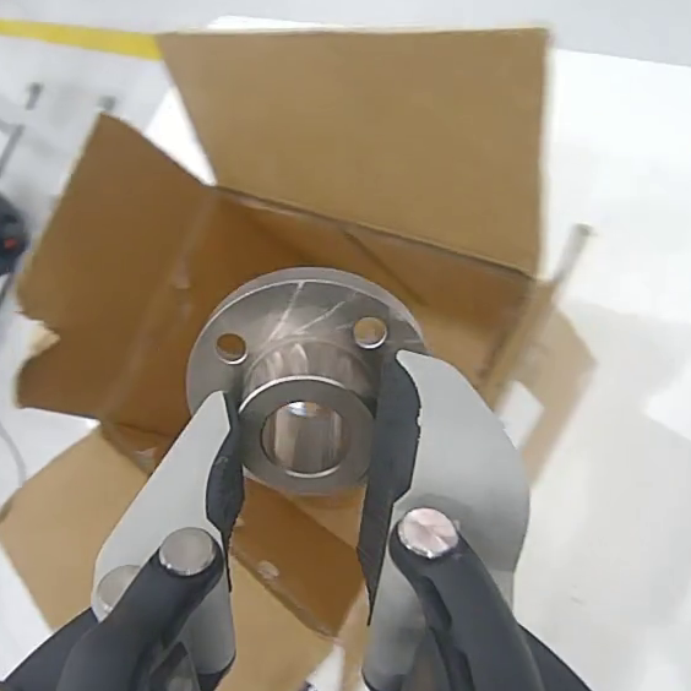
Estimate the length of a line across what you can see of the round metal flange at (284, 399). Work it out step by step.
Actual span ≈ 5.0 cm
Edges: (250, 473), (345, 272)
Apparent span = √((345 − 250)² + (473 − 272)²) = 222 px
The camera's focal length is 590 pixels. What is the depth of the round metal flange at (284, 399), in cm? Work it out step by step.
Depth = focal length × actual span ÷ apparent span = 590 × 5.0 ÷ 222 = 13.3 cm
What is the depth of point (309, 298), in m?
0.134
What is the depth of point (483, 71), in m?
0.252
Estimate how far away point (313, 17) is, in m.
1.630
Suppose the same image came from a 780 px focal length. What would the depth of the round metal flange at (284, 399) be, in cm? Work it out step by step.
Depth = focal length × actual span ÷ apparent span = 780 × 5.0 ÷ 222 = 17.6 cm
